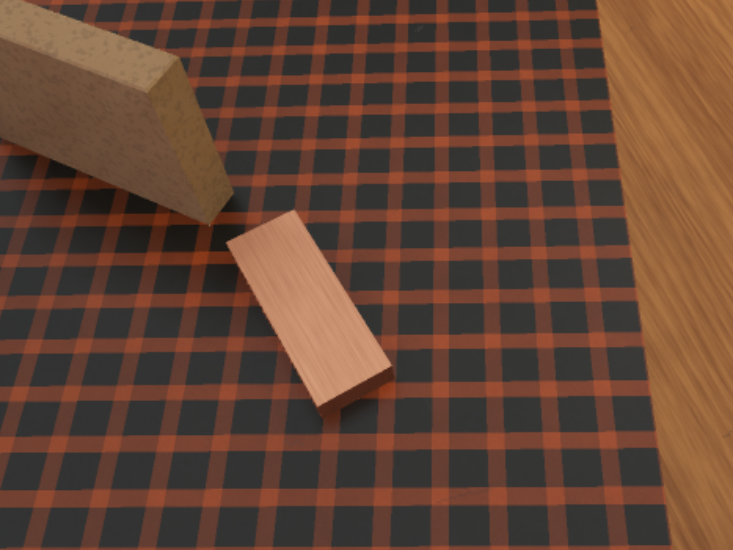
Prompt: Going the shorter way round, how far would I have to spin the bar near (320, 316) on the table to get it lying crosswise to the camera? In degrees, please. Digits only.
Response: 62

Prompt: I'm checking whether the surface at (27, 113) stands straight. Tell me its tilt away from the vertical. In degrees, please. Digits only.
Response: 0

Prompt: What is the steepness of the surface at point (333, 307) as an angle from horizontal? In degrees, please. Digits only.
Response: 0

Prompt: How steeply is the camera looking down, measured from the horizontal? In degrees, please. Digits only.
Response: 58

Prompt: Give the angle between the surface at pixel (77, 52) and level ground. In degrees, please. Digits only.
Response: 1

